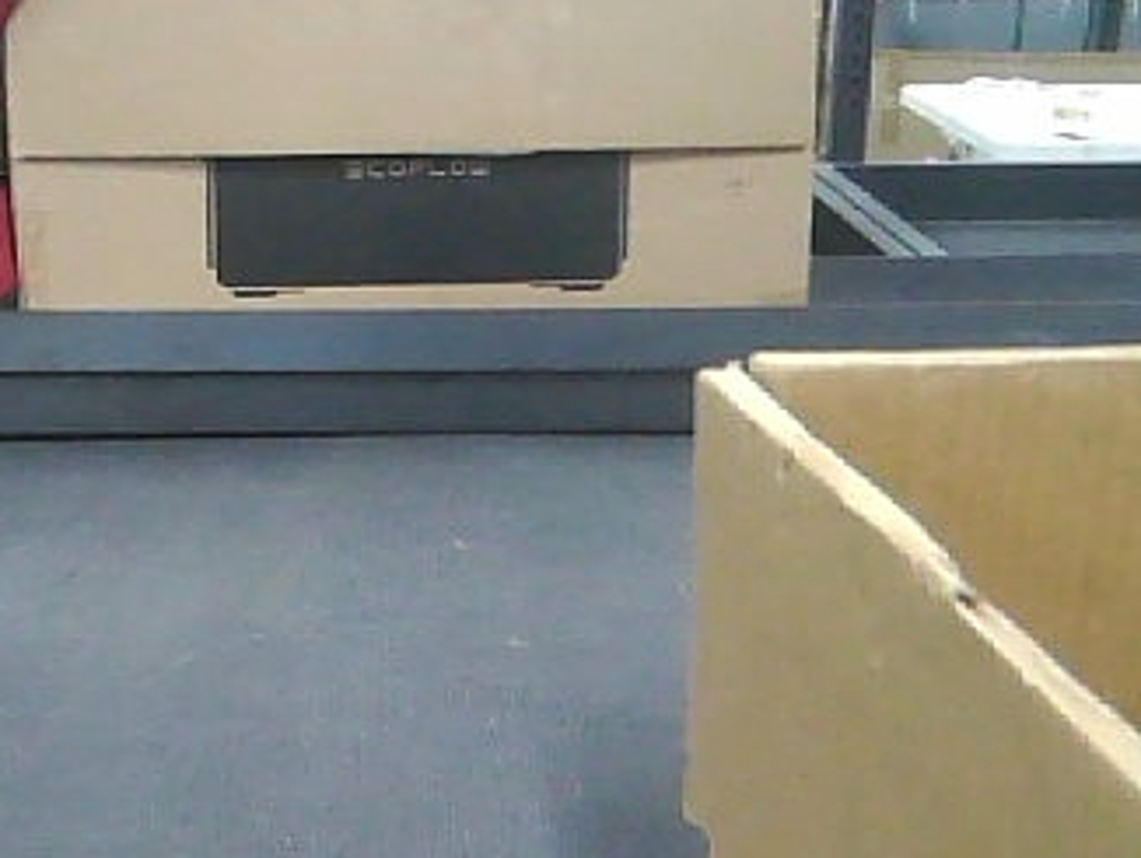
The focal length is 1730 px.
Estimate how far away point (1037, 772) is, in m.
0.297
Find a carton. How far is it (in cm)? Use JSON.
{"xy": [397, 106], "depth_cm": 94.6}
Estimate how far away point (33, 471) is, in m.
0.955
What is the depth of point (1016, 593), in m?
0.528
